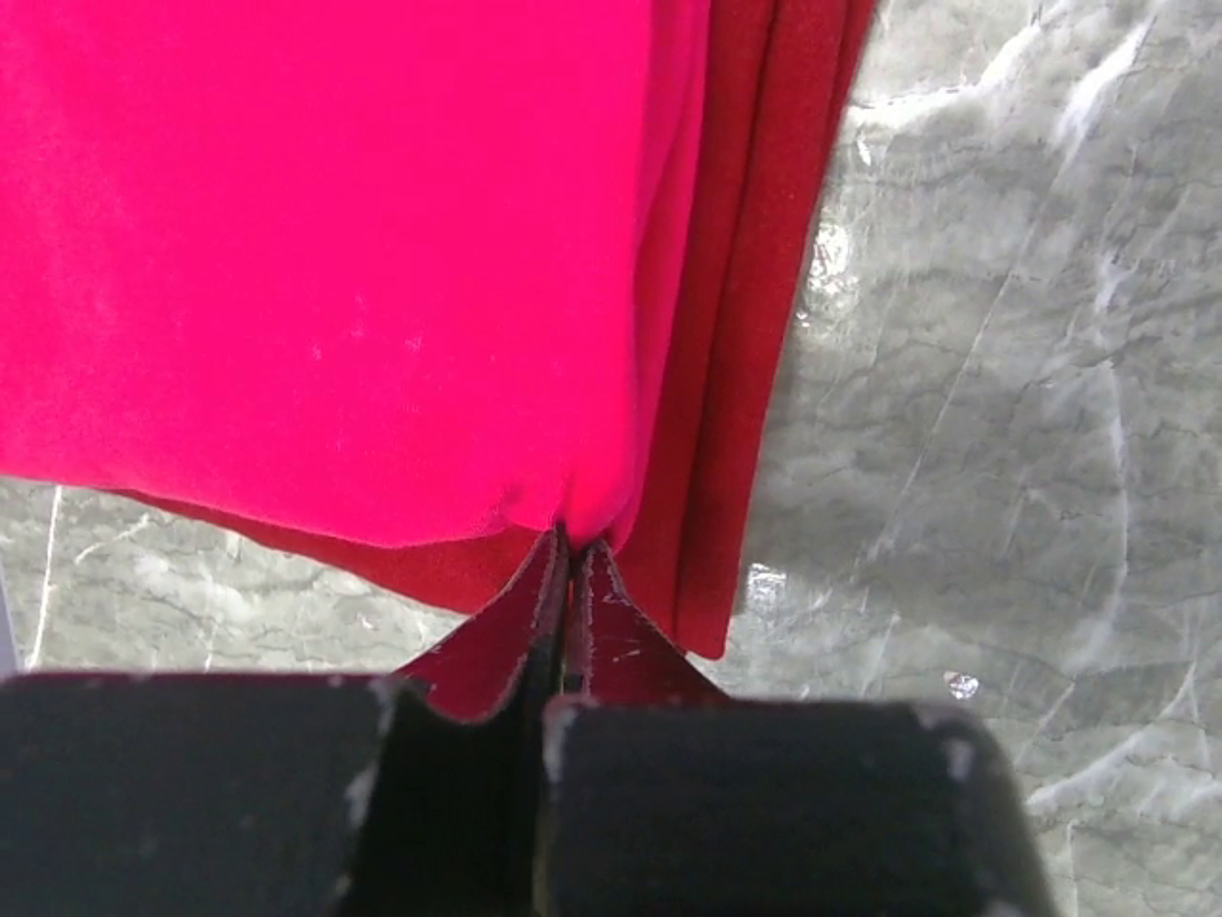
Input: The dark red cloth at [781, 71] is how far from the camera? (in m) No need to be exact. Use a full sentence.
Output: The camera's distance to the dark red cloth at [781, 71] comes out to 0.14 m.
